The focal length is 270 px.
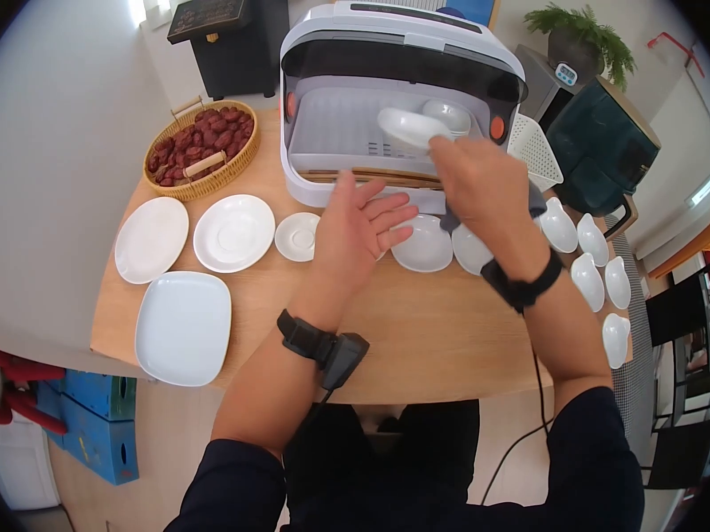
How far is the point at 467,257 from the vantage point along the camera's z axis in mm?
399

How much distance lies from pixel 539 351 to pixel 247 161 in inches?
22.55

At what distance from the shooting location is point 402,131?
0.319 meters

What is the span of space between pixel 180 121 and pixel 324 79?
0.358 metres

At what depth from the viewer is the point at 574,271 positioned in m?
0.396

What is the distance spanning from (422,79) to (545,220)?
372 mm

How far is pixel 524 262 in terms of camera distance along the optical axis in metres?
0.240

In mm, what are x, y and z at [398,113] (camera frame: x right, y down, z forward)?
(58, -200, 314)

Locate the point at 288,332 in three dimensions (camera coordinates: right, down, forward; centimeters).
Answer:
(-7.3, 7.3, 28.7)

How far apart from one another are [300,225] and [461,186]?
25.6cm

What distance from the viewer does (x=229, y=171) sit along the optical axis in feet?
1.456

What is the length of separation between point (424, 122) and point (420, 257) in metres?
0.192

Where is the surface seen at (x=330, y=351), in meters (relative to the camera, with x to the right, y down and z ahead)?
(-0.027, 0.096, 0.294)

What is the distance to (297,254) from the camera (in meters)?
0.399

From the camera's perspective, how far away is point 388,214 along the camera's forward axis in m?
0.346

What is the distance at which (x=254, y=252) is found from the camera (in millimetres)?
392

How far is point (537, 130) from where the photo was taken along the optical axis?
0.466 meters
